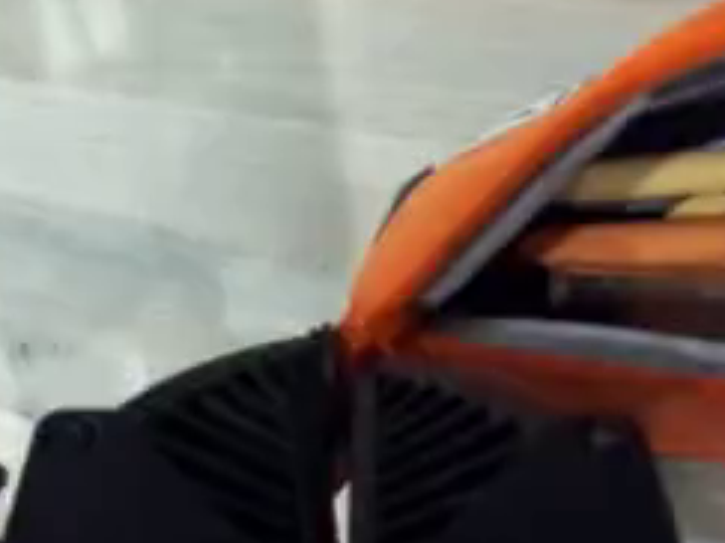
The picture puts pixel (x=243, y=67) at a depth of 37.0 cm.
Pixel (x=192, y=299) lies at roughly 39.5 cm from the camera.
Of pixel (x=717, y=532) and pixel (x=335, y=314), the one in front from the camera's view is pixel (x=717, y=532).
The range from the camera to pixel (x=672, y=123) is 24.8 cm.
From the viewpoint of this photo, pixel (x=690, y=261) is 24.7 cm away.
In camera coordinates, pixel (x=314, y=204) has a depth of 36.3 cm.
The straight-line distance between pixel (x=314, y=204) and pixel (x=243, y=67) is 5.4 cm.
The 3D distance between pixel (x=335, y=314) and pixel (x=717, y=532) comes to 13.5 cm.
